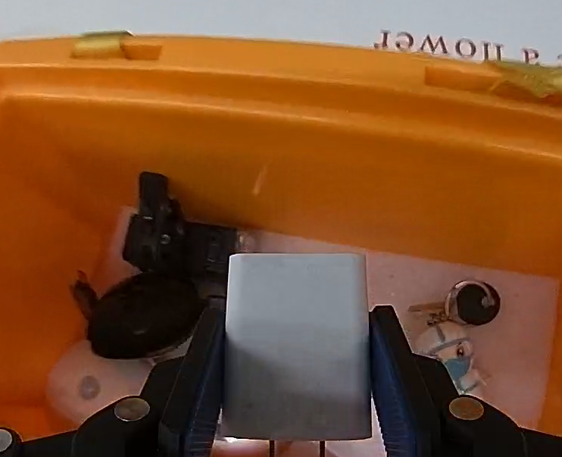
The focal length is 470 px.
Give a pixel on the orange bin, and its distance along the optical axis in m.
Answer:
[336,128], 0.134 m

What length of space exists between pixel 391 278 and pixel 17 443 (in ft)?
0.634

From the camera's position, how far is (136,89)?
14.9 centimetres

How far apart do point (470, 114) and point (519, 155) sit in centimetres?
2.0

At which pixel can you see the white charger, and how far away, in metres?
(296, 348), 0.107 metres

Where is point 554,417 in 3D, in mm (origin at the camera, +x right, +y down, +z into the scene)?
(124, 89, 177)

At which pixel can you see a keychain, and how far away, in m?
(465, 325), 0.213 m

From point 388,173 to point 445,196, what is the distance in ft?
0.076

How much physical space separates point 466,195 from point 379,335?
0.073 m

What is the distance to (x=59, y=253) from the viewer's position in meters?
0.231

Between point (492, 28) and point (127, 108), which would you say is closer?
point (127, 108)

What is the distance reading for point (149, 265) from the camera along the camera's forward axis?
0.234 m

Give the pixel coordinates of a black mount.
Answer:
(170, 238)

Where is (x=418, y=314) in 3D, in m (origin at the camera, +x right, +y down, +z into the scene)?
(0.067, 0.043, 0.220)

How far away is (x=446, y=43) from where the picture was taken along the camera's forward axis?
0.288 metres

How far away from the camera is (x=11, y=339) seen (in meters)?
0.201

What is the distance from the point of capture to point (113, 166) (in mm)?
210

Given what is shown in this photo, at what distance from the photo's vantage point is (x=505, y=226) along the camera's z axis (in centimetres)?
16.7

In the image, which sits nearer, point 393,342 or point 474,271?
point 393,342

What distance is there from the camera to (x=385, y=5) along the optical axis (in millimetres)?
308

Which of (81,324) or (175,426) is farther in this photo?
(81,324)
